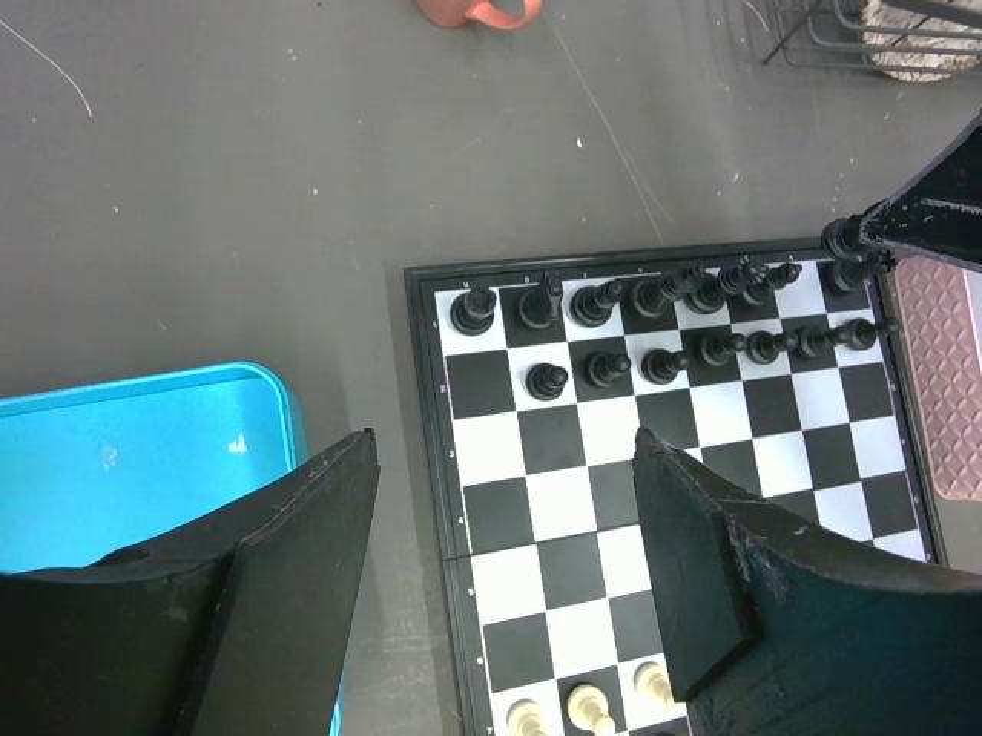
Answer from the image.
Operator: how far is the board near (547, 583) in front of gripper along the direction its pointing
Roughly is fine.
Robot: Measured along the approach axis, the fingertips are short of the board by 38 mm.
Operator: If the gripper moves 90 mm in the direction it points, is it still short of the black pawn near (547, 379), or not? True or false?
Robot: true
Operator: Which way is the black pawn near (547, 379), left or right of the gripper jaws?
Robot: Relative to the end effector, the black pawn near (547, 379) falls on the right.
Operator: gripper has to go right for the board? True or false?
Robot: true
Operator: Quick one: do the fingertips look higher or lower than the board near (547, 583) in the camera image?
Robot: In the camera image, the fingertips appear higher than the board near (547, 583).
